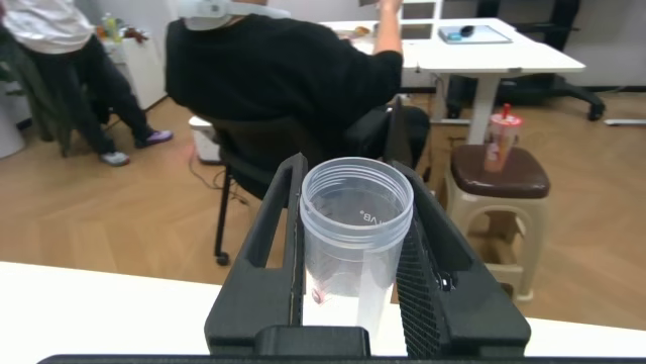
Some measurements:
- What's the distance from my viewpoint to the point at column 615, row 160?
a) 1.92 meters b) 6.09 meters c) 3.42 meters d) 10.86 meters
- a
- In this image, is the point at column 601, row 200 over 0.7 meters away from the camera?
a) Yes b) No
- a
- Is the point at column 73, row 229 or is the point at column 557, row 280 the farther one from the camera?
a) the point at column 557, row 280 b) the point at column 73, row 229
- b
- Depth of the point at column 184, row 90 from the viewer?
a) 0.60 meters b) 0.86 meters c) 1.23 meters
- b
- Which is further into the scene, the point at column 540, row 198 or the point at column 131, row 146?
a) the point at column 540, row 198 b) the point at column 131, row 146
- b
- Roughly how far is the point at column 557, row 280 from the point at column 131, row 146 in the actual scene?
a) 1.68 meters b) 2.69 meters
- b
